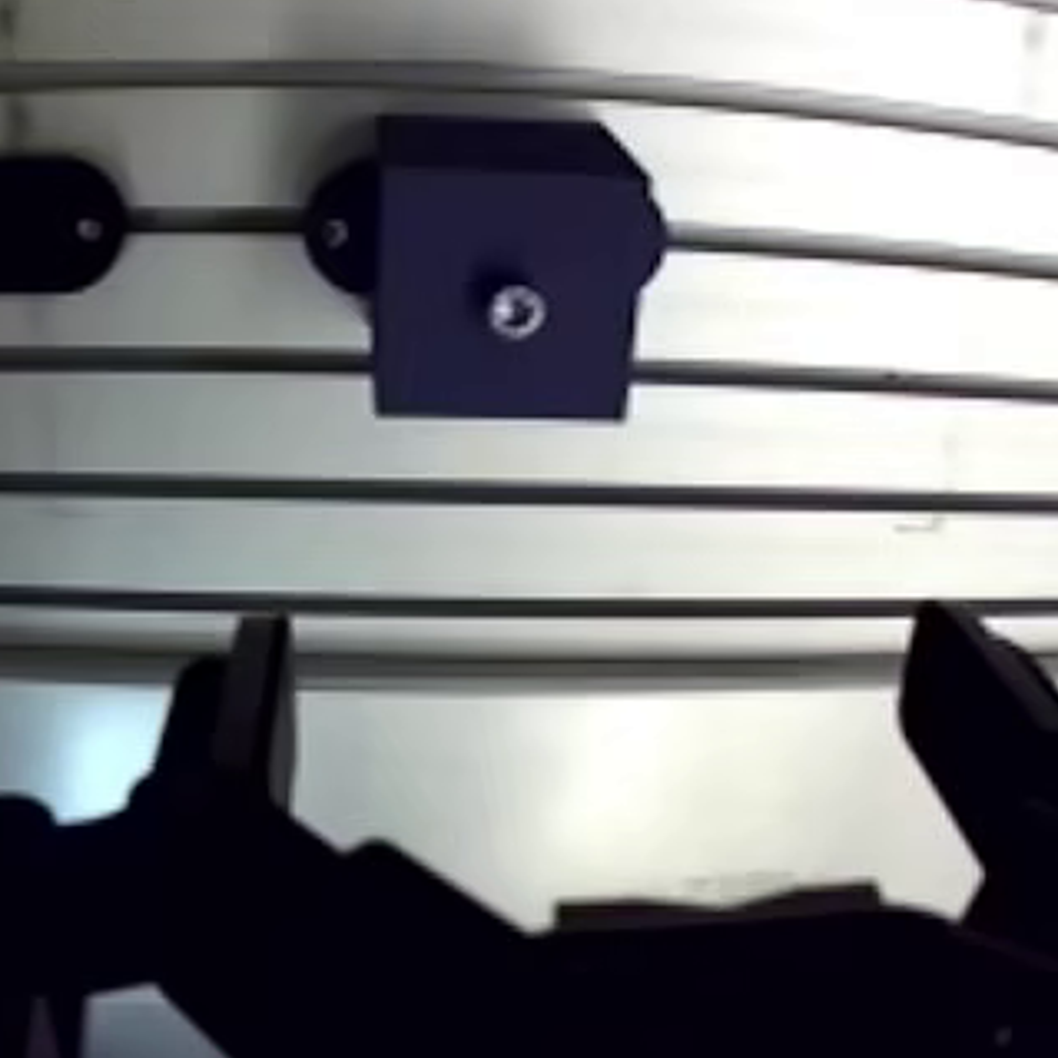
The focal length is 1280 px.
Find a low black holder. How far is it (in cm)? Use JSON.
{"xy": [492, 230], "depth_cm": 34.4}
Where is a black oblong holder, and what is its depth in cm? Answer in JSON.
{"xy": [4, 223], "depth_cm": 39.5}
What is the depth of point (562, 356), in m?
0.362
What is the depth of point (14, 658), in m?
0.491
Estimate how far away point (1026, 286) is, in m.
0.425
